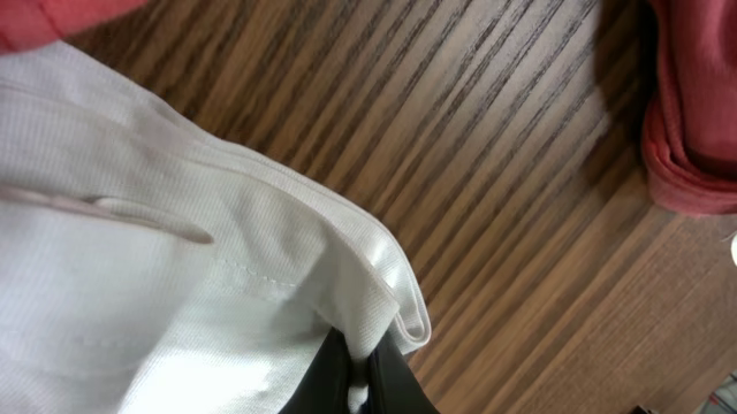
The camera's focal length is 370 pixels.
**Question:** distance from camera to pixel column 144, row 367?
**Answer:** About 3.4 inches.

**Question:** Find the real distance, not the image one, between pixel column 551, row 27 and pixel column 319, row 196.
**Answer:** About 2.5 inches.

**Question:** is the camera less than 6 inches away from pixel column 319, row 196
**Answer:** Yes.

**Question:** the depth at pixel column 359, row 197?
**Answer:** About 3.3 inches.

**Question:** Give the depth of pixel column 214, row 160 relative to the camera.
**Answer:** About 2.8 inches.

